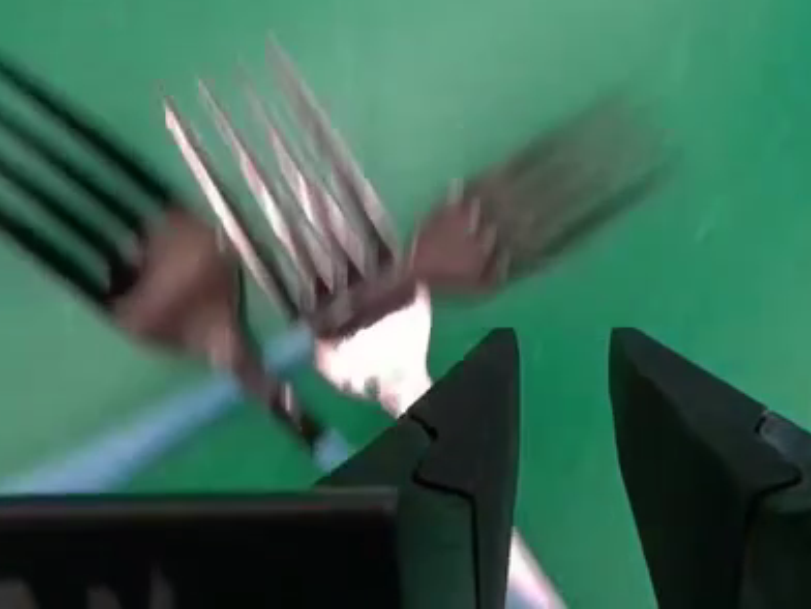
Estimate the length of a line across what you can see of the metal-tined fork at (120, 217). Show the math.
Real span ≈ 2.7 cm
Opposite edges: (69, 285), (154, 173)
Apparent span = √((154 - 69)² + (285 - 173)²) = 141 px
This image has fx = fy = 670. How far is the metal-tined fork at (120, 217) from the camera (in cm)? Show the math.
Distance from the camera = focal length · real span / apparent span = 670 · 2.7 / 141 = 12.8 cm
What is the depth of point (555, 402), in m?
0.14
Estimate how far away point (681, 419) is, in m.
0.07
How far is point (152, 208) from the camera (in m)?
0.13
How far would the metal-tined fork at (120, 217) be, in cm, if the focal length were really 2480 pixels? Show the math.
Distance from the camera = focal length · real span / apparent span = 2480 · 2.7 / 141 = 47.5 cm
